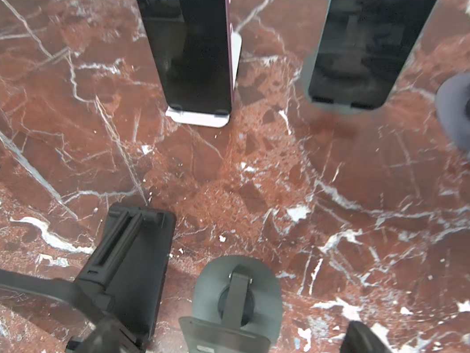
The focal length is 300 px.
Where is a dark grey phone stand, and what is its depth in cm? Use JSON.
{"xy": [235, 285], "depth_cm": 26.3}
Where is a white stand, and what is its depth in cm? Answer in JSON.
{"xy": [196, 119], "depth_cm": 32.2}
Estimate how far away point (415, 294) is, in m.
0.264
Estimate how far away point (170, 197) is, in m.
0.313
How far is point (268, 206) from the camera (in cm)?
30.0
